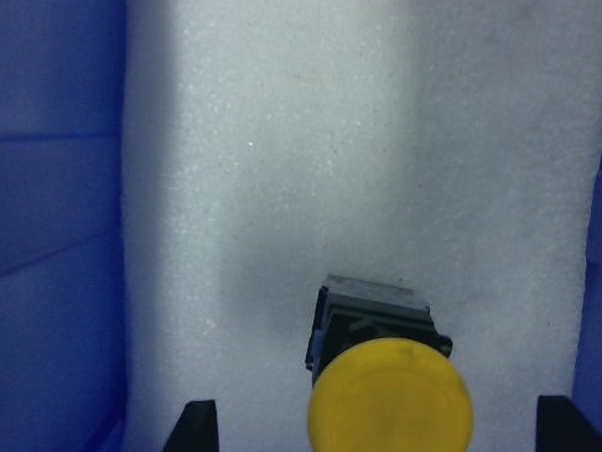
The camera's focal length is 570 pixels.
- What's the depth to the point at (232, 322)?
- about 20.6 centimetres
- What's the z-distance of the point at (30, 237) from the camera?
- about 14.5 centimetres
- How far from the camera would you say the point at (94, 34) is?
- about 17.6 centimetres
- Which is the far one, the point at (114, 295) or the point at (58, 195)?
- the point at (114, 295)
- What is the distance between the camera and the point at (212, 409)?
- about 14.7 centimetres
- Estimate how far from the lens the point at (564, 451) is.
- about 13.0 centimetres
